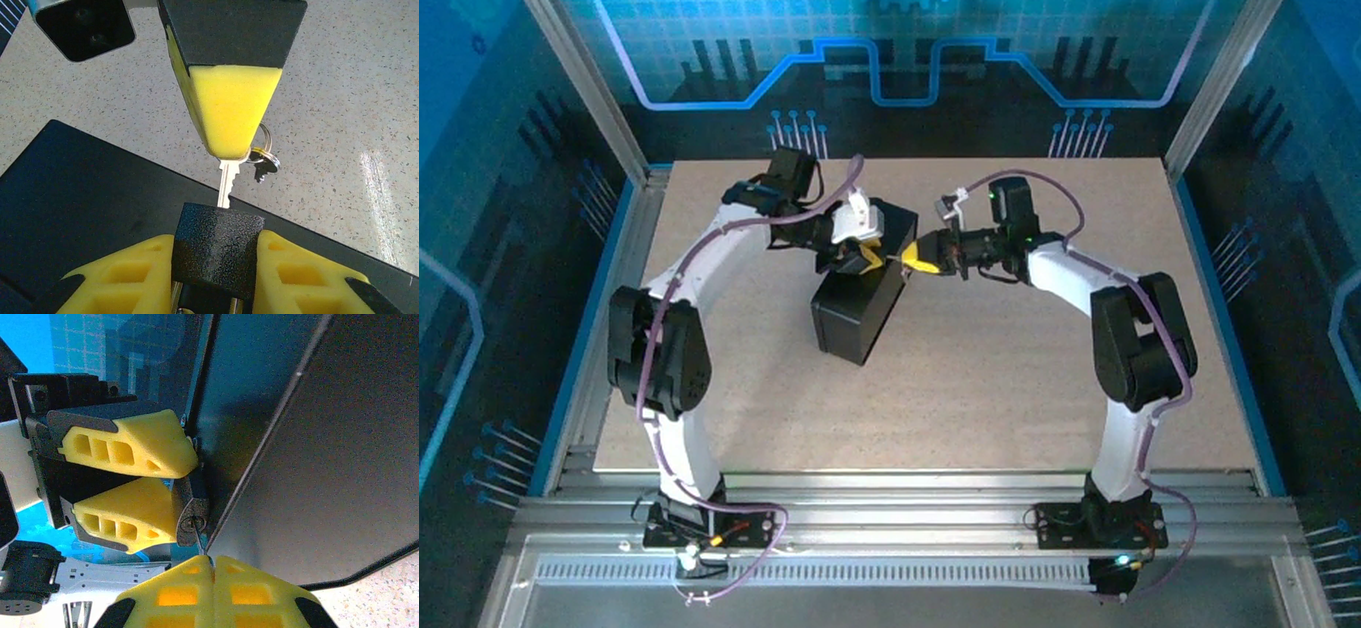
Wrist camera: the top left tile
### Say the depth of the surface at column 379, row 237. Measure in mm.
251 mm.

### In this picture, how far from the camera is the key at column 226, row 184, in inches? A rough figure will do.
4 in.

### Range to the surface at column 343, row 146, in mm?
296 mm.

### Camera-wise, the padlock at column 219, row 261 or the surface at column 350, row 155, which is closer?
The padlock at column 219, row 261.

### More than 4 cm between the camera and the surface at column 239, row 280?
Yes.

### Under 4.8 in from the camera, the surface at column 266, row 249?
Yes.

